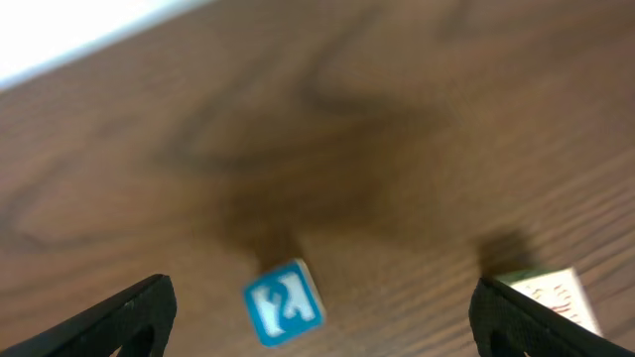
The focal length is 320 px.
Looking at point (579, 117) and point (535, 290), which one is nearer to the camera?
point (535, 290)

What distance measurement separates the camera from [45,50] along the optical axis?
227 millimetres

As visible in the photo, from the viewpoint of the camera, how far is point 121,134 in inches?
8.13

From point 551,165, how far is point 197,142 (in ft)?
0.698

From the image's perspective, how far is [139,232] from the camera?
18.9 centimetres

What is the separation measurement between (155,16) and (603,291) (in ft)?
1.070

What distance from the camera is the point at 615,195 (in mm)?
180

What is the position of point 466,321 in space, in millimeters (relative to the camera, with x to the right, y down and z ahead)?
(77, 75, 168)

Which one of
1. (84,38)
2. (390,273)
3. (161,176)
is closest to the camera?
(390,273)

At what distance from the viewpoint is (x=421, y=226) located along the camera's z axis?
0.182 metres

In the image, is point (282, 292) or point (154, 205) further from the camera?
point (154, 205)

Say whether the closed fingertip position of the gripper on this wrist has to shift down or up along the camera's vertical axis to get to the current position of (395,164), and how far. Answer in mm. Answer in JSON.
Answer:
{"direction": "up", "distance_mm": 43}

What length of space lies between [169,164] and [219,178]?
3.4cm

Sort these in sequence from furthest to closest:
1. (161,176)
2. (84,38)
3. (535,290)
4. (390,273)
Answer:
(84,38)
(161,176)
(390,273)
(535,290)

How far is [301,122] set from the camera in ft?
0.662

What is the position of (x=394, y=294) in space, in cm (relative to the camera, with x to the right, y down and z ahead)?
(4.0, 6.2, 17.3)

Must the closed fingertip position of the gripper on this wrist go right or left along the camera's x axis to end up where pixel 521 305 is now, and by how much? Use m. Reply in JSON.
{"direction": "right", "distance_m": 0.047}

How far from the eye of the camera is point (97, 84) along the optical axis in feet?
0.713

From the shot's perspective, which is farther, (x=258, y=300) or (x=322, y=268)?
(x=322, y=268)

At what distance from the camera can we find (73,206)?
196 mm

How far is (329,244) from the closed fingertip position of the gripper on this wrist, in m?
0.087

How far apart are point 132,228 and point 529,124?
0.808 feet

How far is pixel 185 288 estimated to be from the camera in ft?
0.591

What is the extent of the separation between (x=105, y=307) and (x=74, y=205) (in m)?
0.162

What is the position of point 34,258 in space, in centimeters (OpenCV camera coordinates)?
(-16.9, 4.7, 18.9)

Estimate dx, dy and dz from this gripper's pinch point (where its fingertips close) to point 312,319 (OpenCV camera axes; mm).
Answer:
(-3, 29, 49)

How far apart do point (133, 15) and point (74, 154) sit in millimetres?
108
